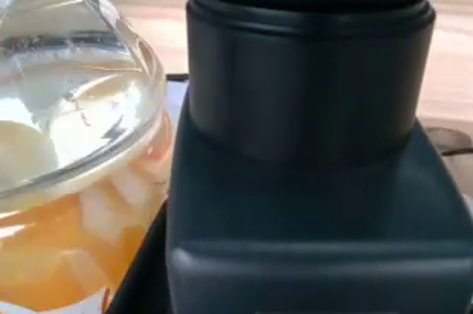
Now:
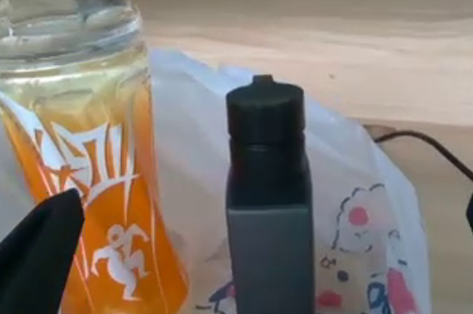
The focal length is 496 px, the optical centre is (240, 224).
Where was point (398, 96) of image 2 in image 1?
out of view
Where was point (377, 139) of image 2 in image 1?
[447, 153]
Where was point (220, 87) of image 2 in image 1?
hidden
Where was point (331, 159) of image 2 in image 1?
hidden
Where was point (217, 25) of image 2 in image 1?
out of view
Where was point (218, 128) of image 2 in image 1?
hidden
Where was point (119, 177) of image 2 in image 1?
out of view
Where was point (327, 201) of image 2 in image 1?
out of view
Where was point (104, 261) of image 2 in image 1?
out of view
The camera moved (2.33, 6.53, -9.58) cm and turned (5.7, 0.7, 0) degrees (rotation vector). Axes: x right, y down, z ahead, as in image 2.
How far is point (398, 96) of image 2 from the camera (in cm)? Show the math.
Same point in image 1: out of view, so can't triangulate
Estimated depth: about 51.2 cm
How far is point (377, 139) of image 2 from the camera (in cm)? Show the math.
Same point in image 1: (447, 153)
Lens distortion: small
Without the rotation = (447, 153) rotated by (-5.7, -0.7, 0) degrees = (438, 203)
Shift in y = 203 - 139 = 64 px
Pixels from centre = 203 - 224 = -21 px
Depth = (focal length * move down - pixels from centre * move ahead) / shift = (496 * 6.53 - (-21) * (-9.58)) / 64 = (3238.88 - 201.18) / 64 = 3037.7 / 64 = 47.5 cm
